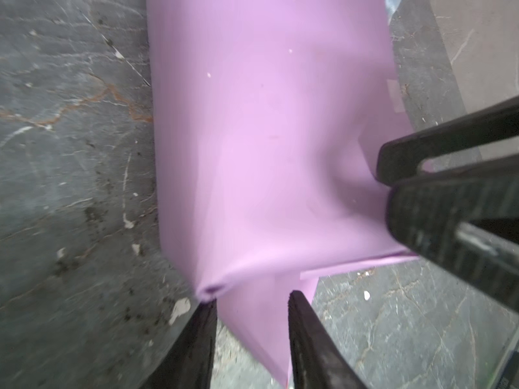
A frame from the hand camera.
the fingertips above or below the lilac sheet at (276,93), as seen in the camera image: Below.
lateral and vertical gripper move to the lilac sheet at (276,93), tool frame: 0.9 centimetres to the right, 8.0 centimetres up.
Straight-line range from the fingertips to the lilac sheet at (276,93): 8.3 centimetres.
